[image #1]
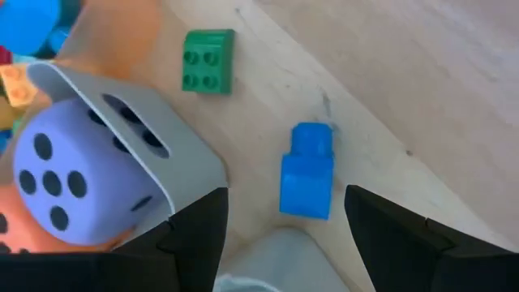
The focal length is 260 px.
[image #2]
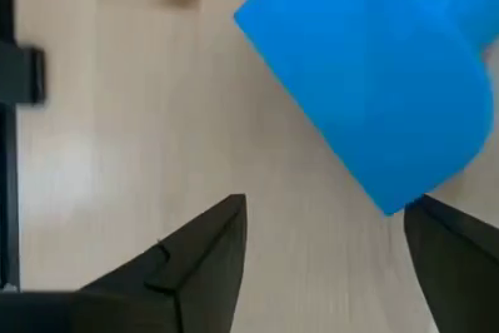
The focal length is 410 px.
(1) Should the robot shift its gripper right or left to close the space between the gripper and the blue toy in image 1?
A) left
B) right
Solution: A
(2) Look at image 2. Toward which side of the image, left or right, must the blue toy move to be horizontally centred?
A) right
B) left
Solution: B
